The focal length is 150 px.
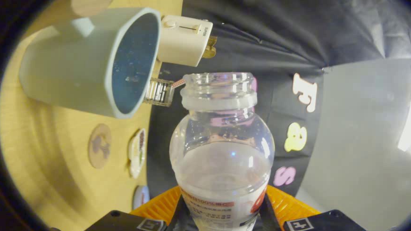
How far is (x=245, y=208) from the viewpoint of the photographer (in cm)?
8.0

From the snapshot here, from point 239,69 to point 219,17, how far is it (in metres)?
0.42

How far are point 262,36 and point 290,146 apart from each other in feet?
3.27

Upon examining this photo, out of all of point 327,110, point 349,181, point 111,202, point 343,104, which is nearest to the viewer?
point 111,202

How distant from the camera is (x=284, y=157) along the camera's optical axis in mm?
1059

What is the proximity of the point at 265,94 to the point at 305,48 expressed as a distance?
1.910ft

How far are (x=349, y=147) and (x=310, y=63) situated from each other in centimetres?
96.6

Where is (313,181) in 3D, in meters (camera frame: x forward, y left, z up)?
(1.109, -1.041, -0.742)

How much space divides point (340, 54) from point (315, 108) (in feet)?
2.14

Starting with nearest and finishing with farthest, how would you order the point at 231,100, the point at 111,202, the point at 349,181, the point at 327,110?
the point at 231,100 → the point at 111,202 → the point at 349,181 → the point at 327,110

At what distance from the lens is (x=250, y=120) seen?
3.28 inches

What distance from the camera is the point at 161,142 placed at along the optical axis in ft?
2.57

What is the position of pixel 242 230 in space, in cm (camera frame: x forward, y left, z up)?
(9.3, -2.6, -11.1)

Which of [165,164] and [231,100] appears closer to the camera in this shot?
[231,100]

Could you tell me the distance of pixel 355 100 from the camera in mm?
854

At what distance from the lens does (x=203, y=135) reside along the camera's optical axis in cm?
8.2

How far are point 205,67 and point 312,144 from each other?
4.016 ft

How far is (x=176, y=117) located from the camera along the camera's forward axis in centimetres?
81.8

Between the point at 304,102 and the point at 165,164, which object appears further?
the point at 304,102

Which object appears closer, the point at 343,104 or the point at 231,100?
the point at 231,100

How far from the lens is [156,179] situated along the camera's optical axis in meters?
0.75

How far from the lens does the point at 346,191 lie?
2.407 ft

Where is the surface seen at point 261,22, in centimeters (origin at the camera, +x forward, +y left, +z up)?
(75.5, -31.5, 67.3)
